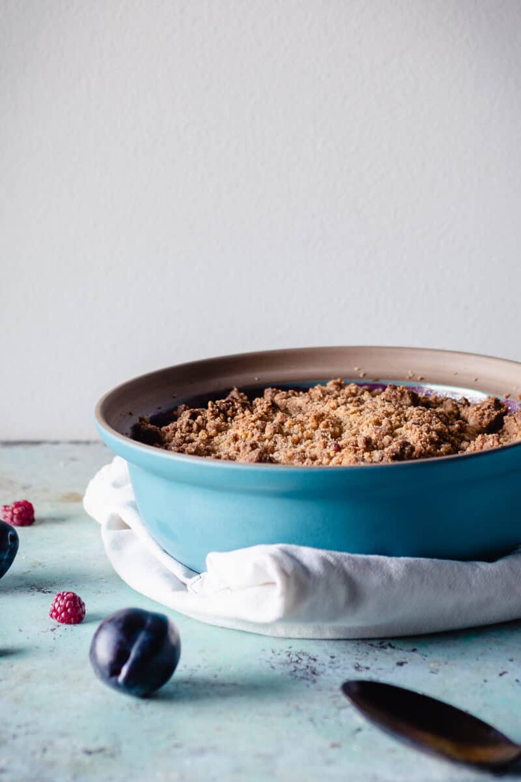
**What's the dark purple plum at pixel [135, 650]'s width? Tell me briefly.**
Around 0.042 meters, I'd say.

